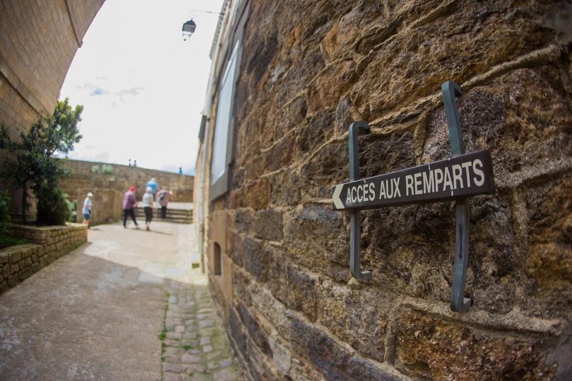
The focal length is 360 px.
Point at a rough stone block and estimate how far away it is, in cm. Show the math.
Pixel: (464, 350)
Opposite edges: (396, 340), (554, 369)
Size in pixels = √((554 - 396)² + (369 - 340)²) = 161 px
Physical size ≈ 33.1 cm
Distance = focal length · physical size / size in pixels = 360 · 33.1 / 161 = 74.0 cm
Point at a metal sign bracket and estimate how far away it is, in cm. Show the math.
Pixel: (459, 202)
Opposite edges: (442, 86), (454, 310)
Size in pixels = √((454 - 442)² + (310 - 86)²) = 224 px
Physical size ≈ 45.2 cm
Distance = focal length · physical size / size in pixels = 360 · 45.2 / 224 = 72.6 cm
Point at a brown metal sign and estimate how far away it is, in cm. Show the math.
Pixel: (420, 184)
Opposite edges: (332, 199), (492, 170)
Size in pixels = √((492 - 332)² + (199 - 170)²) = 163 px
Physical size ≈ 33.0 cm
Distance = focal length · physical size / size in pixels = 360 · 33.0 / 163 = 72.9 cm
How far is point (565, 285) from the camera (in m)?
0.693
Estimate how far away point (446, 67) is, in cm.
77.4
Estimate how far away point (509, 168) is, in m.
0.716
